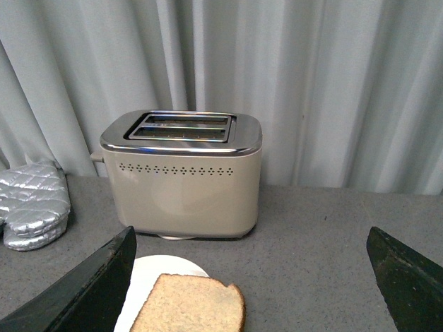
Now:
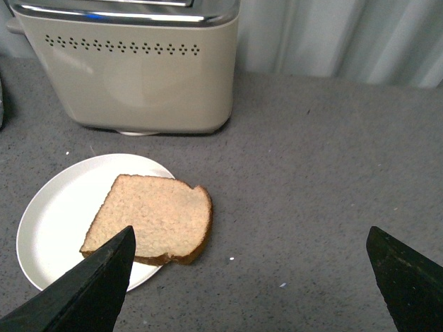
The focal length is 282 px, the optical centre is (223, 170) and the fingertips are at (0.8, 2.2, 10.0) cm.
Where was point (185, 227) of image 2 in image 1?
[221, 323]
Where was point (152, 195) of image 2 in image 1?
[190, 292]
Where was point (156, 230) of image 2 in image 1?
[194, 326]
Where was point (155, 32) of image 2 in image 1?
[199, 159]
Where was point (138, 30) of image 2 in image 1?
[187, 159]
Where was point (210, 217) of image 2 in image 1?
[243, 314]
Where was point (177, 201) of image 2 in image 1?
[213, 298]
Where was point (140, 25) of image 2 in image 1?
[189, 156]
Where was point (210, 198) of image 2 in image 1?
[242, 296]
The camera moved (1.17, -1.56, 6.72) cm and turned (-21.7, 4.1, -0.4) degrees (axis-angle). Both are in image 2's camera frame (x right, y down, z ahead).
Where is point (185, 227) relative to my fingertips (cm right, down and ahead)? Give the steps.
Match in image 1: (221, 323)
Lens distortion: small
With the camera's turn undone = (221, 323) rotated by (21.7, -4.1, 0.4) degrees = (201, 204)
Parallax in y = 204 − 227 = -23 px
Pixels from centre = 204 − 170 = 34 px
Depth = (focal length × move down − pixels from centre × move ahead) / parallax = (282 × (-1.56) − 34 × 6.72) / (-23) = (-439.92 − 228.48) / (-23) = -668.4 / (-23) = 29.1 cm
Right of the camera = (x − centre x) × depth / focal length = (185 − 223) × 29.1 / 282 = -3.9 cm
Down from the camera = (y − centre y) × depth / focal length = (227 − 170) × 29.1 / 282 = 5.9 cm
From the fingertips = (right, down, depth) − fingertips = (-3.9, 5.9, 29.1) − (0.8, 2.2, 10.0) = (-4.7, 3.7, 19.1) cm
Between the fingers? no
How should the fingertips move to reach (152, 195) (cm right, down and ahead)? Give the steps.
Match in image 1: (190, 292)
Lens distortion: small
With the camera's turn undone = (190, 292) rotated by (21.7, -4.1, 0.4) degrees = (172, 179)
Parallax in x = 172 − 152 = 20 px
Pixels from centre = 172 − 223 = -51 px
Depth = (focal length × move right − pixels from centre × move ahead) / parallax = (282 × 1.17 − (-51) × 6.72) / 20 = (329.94 − (-342.72)) / 20 = 672.66 / 20 = 33.6 cm
Right of the camera = (x − centre x) × depth / focal length = (152 − 223) × 33.6 / 282 = -8.5 cm
Down from the camera = (y − centre y) × depth / focal length = (195 − 170) × 33.6 / 282 = 3.0 cm
From the fingertips = (right, down, depth) − fingertips = (-8.5, 3.0, 33.6) − (0.8, 2.2, 10.0) = (-9.3, 0.8, 23.6) cm
Between the fingers? no
